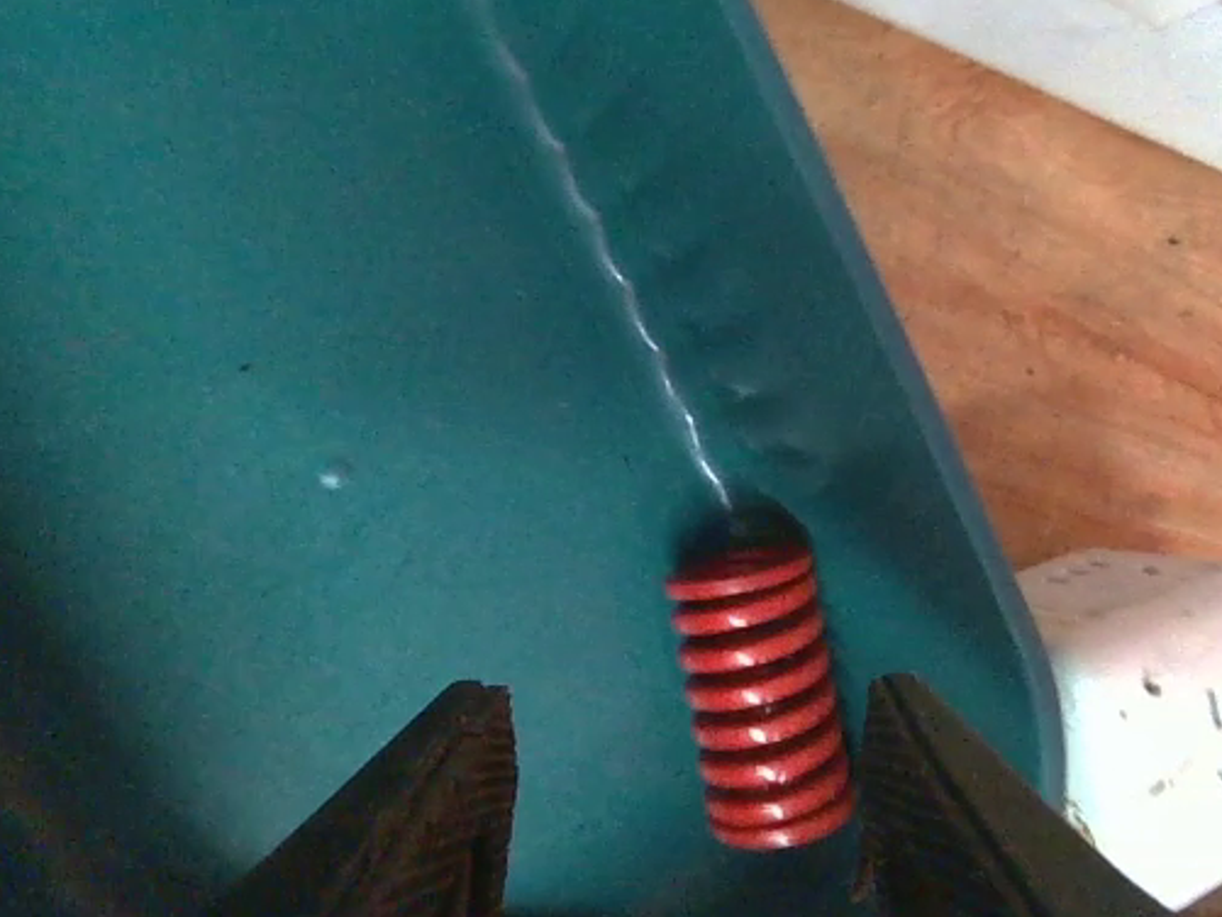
How wide do my fingers need to spread to hold the large red spring?
=> Something like 27 mm.
Give me a length estimate for the large red spring.
=> That's around 56 mm.
